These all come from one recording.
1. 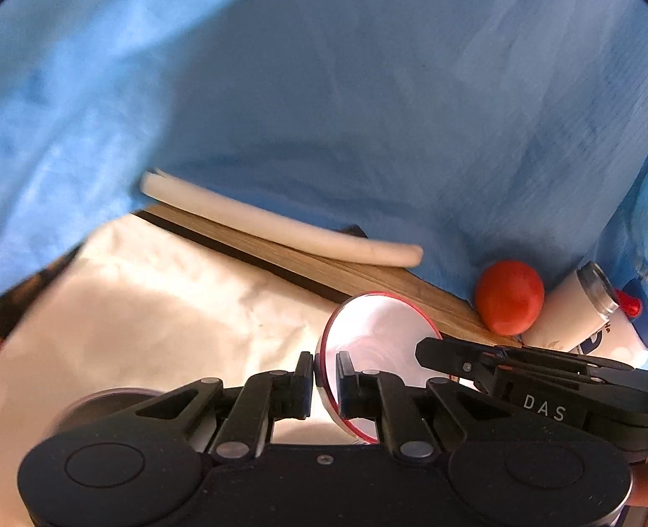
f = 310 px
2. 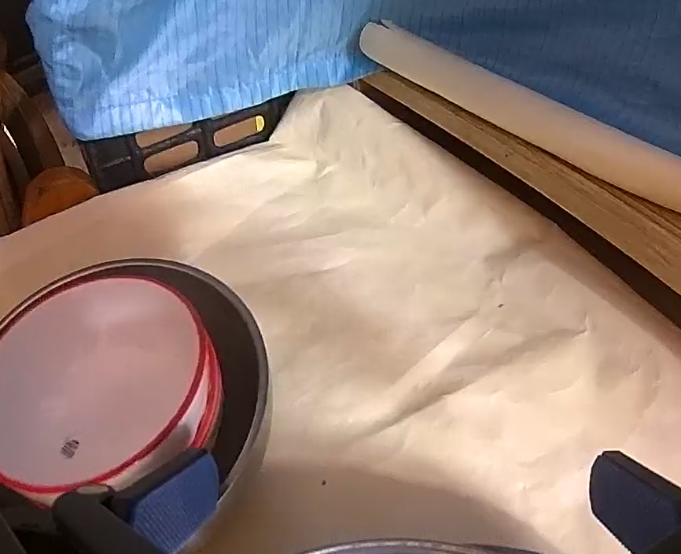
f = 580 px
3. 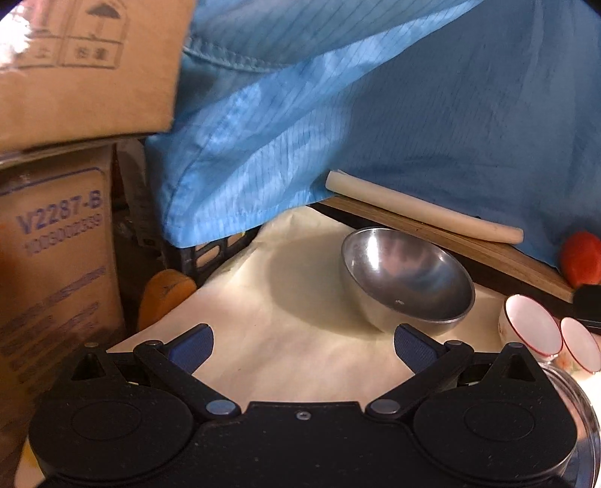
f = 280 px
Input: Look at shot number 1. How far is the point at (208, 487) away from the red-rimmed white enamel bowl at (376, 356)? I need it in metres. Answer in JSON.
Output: {"value_m": 0.137}
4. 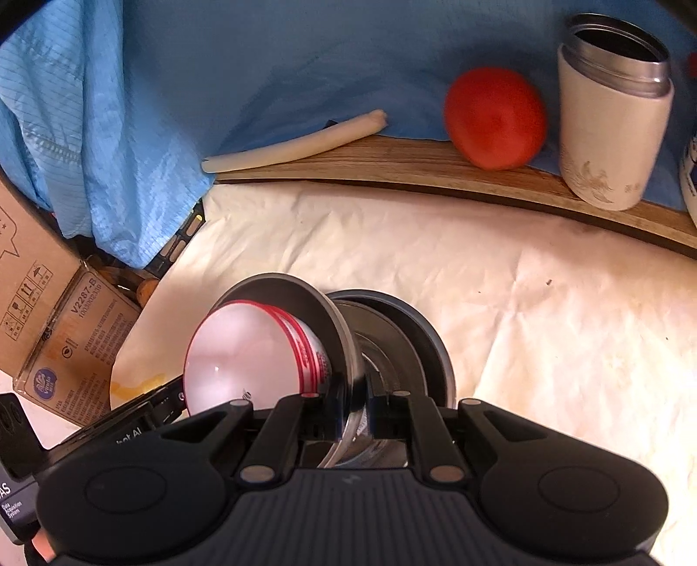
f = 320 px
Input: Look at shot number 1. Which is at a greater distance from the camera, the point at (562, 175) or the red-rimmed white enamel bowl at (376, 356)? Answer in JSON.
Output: {"value": "point at (562, 175)"}
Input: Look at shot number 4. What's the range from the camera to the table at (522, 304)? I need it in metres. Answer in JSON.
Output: {"value_m": 0.212}
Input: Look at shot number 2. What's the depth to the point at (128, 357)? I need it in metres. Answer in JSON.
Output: {"value_m": 0.178}
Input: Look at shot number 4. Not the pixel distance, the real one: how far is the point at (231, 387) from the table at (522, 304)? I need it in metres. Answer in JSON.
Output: {"value_m": 0.199}
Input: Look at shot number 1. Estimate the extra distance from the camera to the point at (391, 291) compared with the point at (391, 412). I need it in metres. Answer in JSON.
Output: {"value_m": 0.178}
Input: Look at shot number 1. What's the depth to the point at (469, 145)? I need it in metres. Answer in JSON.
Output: {"value_m": 0.226}
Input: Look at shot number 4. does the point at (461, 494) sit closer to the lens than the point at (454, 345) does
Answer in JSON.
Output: {"value": true}
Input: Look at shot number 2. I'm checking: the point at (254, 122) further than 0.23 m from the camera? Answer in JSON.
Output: {"value": true}
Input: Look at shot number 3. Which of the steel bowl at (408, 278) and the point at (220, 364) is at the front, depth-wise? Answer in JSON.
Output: {"value": "point at (220, 364)"}
